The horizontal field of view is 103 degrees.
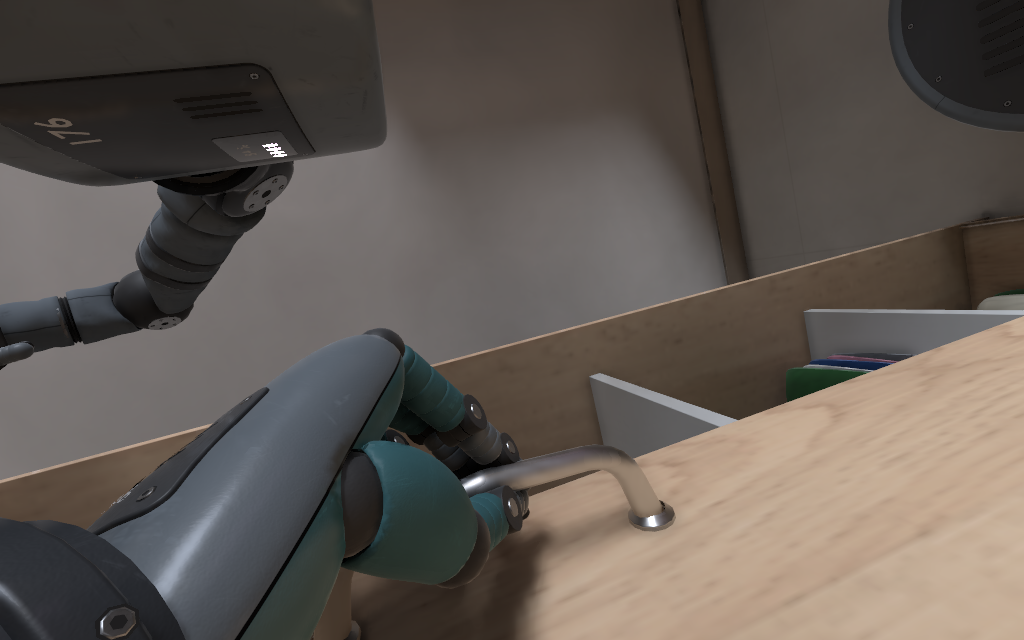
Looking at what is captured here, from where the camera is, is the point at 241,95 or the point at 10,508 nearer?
the point at 241,95

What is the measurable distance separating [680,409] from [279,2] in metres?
0.40

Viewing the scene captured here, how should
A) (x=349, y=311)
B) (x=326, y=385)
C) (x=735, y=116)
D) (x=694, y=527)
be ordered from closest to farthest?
1. (x=326, y=385)
2. (x=694, y=527)
3. (x=349, y=311)
4. (x=735, y=116)

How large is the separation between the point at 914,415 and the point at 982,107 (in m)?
0.68

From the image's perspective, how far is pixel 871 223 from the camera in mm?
953

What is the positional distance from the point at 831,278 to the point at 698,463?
24.96 inches

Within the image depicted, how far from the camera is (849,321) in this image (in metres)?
0.60

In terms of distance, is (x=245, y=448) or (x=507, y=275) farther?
(x=507, y=275)

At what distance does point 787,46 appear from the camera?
1036 millimetres

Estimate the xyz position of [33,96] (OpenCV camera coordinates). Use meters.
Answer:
(-0.214, -0.100, 0.184)

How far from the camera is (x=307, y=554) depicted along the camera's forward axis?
71mm

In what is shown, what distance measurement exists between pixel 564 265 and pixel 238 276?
2.693 feet

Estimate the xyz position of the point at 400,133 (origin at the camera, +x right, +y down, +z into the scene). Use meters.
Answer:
(-0.284, -0.476, 1.049)

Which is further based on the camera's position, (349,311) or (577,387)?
(349,311)

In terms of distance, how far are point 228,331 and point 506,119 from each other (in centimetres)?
87.9

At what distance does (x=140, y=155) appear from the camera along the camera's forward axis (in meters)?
0.25

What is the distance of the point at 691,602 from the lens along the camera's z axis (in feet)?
0.46

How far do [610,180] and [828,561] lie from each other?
1.18 metres

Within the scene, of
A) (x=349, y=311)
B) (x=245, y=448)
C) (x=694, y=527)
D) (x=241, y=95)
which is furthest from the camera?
(x=349, y=311)

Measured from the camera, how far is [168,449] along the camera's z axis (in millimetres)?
448

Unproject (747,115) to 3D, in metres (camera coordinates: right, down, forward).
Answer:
(0.681, -0.591, 1.189)

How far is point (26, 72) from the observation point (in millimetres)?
174

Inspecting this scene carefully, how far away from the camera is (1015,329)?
0.31 meters
